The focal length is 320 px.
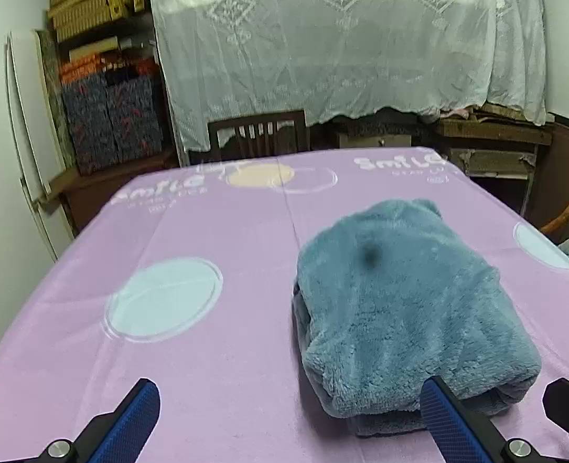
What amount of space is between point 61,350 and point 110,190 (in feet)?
4.165

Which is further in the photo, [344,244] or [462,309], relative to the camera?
[344,244]

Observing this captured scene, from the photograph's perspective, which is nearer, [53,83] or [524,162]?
[53,83]

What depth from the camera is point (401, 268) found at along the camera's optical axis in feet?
0.789

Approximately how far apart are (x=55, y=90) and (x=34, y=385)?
1.628 meters

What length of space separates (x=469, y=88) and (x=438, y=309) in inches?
58.53

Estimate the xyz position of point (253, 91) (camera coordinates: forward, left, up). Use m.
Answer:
(1.245, 0.129, 0.583)

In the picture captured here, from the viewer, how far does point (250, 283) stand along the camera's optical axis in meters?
0.390

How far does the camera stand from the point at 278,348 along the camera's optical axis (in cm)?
29.2

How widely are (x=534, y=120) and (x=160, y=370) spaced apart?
185.1 cm

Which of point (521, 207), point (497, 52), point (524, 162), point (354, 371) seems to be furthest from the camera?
point (521, 207)

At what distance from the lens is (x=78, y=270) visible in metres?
0.459

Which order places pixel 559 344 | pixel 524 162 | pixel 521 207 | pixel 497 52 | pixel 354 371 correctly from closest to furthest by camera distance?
pixel 354 371
pixel 559 344
pixel 497 52
pixel 524 162
pixel 521 207

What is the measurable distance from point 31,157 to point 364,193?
142.1 cm

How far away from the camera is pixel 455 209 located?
546 millimetres

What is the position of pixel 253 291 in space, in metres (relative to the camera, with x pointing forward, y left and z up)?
(0.375, 0.037, -0.070)

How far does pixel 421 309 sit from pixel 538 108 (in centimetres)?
173.1

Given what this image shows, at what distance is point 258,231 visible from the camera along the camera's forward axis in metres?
0.510

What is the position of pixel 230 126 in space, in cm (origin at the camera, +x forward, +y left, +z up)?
(110.4, 19.0, 37.8)

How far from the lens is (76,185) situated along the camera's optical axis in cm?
137.5

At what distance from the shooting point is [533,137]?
4.193ft

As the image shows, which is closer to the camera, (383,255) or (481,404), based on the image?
(481,404)

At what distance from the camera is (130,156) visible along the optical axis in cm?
147.8
